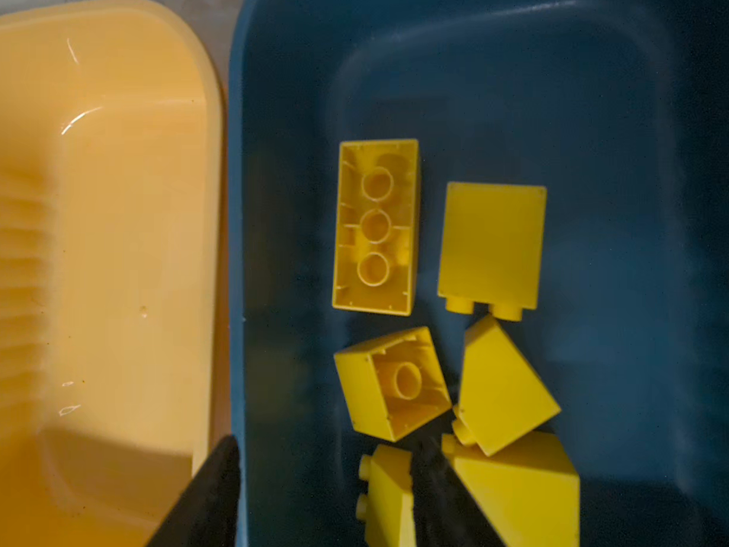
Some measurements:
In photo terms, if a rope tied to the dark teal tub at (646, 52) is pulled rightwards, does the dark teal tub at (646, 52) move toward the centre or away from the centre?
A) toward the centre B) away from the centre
B
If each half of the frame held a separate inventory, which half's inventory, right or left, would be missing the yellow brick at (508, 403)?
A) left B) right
A
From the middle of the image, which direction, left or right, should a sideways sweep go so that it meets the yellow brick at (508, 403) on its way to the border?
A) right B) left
A
